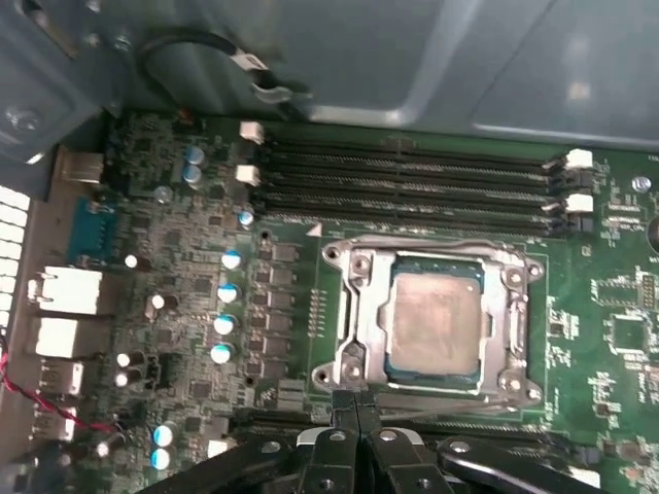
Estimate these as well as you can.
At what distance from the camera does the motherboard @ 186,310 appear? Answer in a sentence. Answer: The z-distance from the camera to the motherboard @ 186,310 is 18.5 cm.
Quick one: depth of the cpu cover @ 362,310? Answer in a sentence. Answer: Seen from the camera, the cpu cover @ 362,310 lies at a depth of 18.1 cm.
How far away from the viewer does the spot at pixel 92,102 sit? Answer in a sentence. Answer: In this image, the depth of the spot at pixel 92,102 is roughly 14.4 cm.
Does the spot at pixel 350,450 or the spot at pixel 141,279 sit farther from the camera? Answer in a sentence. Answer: Depth comparison of the spot at pixel 350,450 and the spot at pixel 141,279: the farther is the spot at pixel 141,279.
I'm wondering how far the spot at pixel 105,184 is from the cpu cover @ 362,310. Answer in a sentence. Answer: The segment joining the cpu cover @ 362,310 and the spot at pixel 105,184 has a length of 12.3 cm.
